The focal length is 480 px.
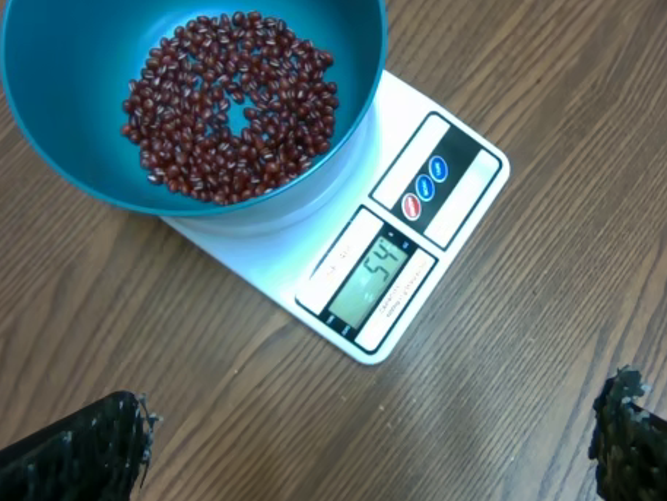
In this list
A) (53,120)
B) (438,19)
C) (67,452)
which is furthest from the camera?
(438,19)

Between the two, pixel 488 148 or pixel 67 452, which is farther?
pixel 488 148

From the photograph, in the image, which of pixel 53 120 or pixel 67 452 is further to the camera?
pixel 53 120

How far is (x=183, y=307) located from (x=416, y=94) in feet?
0.627

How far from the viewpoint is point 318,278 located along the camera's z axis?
0.882 ft

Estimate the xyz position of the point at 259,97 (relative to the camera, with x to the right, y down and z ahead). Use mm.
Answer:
(-41, -85, 269)

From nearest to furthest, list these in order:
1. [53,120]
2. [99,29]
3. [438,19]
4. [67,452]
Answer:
[67,452] < [53,120] < [99,29] < [438,19]

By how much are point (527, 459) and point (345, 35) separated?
25.8 centimetres

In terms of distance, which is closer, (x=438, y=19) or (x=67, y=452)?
(x=67, y=452)

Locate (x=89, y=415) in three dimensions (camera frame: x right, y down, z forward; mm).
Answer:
(-41, 28, 84)

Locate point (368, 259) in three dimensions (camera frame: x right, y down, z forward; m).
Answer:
(0.021, 0.005, 0.271)

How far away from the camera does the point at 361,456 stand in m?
0.269

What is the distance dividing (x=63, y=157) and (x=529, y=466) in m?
0.285

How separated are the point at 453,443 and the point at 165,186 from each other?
0.214m

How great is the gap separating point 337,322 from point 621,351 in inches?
6.75

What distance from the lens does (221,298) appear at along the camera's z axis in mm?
292

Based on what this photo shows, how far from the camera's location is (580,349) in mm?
271

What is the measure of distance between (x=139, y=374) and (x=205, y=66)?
0.182 metres

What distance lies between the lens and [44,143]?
0.209m

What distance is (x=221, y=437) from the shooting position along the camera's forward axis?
0.277m

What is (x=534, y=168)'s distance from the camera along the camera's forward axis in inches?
11.59

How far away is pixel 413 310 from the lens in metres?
0.268

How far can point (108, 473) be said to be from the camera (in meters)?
0.088
